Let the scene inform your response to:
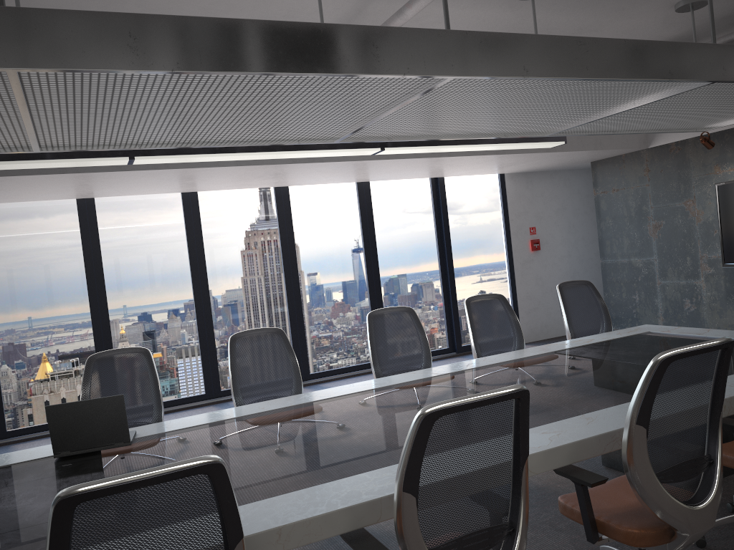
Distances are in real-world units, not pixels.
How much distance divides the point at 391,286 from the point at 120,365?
5.08m

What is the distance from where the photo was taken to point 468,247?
920 cm

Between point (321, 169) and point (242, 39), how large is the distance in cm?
447

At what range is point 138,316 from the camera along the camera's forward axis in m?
7.38

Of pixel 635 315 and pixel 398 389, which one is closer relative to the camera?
pixel 398 389

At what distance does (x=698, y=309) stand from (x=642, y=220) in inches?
52.7

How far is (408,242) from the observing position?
8861 millimetres

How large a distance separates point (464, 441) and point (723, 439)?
8.86 feet

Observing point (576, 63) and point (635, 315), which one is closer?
point (576, 63)

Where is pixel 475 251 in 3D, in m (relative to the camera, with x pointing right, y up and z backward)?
(1.58, 0.34, -9.24)

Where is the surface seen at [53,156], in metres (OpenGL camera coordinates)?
(-2.14, 0.81, -4.33)

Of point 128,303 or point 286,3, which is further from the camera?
point 128,303

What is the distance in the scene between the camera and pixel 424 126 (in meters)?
3.77

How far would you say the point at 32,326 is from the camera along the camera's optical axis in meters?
6.93

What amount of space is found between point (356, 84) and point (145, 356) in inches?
93.9

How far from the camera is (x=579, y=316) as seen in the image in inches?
213

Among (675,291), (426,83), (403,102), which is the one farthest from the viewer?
(675,291)

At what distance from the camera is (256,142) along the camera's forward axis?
3.66m

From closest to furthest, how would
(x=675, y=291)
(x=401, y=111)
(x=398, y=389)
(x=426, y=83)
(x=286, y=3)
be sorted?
(x=426, y=83), (x=401, y=111), (x=398, y=389), (x=286, y=3), (x=675, y=291)

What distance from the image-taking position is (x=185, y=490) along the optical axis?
1607 millimetres

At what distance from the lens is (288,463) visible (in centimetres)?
271

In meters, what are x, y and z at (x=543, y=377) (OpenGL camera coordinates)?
(1.06, -0.62, -3.80)

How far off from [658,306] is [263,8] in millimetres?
6319
